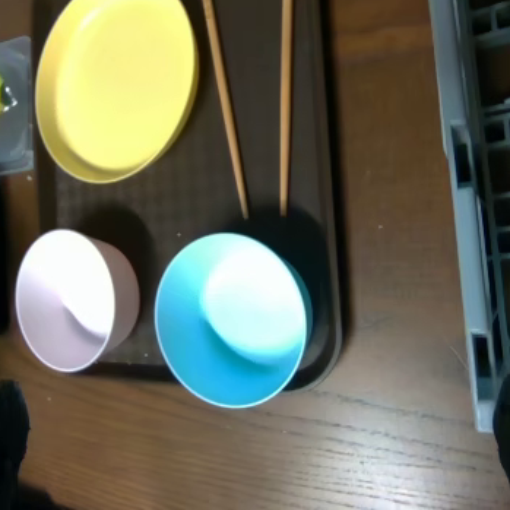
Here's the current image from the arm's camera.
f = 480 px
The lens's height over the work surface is 331 mm.
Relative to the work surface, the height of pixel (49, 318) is 25 mm.
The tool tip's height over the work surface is 247 mm.
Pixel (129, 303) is 22 mm above the work surface.
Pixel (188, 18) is 21 mm above the work surface.
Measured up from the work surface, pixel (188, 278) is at 33 mm.
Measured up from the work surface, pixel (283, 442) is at 0 mm.
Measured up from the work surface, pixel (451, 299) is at 0 mm.
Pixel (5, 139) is 27 mm above the work surface.
